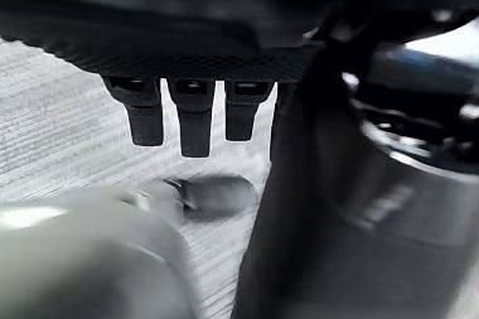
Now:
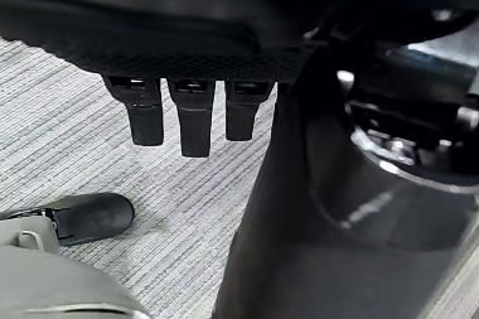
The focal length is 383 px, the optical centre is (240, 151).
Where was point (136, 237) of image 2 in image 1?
hidden
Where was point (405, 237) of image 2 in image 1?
on the gripper
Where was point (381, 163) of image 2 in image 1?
moved
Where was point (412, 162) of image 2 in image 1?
on the gripper
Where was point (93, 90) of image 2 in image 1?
hidden
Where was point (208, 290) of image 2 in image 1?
hidden
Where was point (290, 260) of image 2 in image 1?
on the gripper
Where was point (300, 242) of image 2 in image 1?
on the gripper
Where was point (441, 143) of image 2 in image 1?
on the gripper
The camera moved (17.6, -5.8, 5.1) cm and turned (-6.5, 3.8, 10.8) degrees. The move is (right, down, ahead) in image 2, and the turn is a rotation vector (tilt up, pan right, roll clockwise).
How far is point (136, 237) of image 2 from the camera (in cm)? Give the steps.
Same point in image 1: hidden, so can't triangulate
Depth by eye ≈ 61.3 cm
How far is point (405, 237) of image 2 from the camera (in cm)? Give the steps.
Same point in image 1: it moves with the camera, so can't triangulate
Depth by eye ≈ 6.3 cm
